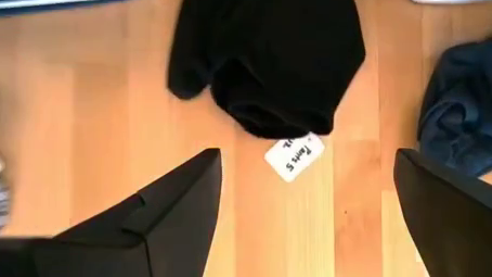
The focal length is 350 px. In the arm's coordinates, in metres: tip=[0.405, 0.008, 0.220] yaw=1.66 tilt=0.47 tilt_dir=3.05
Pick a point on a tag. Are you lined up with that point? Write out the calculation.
Tag: at (294, 155)
Where the gripper would land: (265, 154)
Offset right in the picture ~ 0.028 m
Offset up in the picture ~ -0.001 m
Picture right, in the arm's axes = (cos(yaw), sin(yaw)) = (cos(1.66), sin(1.66)) = (-0.089, 0.996)
Picture up, in the arm's axes = (-sin(yaw), cos(yaw)) = (-0.996, -0.089)
Move = offset right * picture right + offset up * picture up = 0.028 * (-0.089, 0.996) + (-0.001) * (-0.996, -0.089) = (-0.001, 0.028) m
Target = tip + move = (0.405, 0.008) + (-0.001, 0.028) = (0.404, 0.036) m
Length of the move = sqrt((-0.001)**2 + 0.028**2) = 0.028 m
Lined up (within 0.02 m)? 0.028 >= 0.02, so no
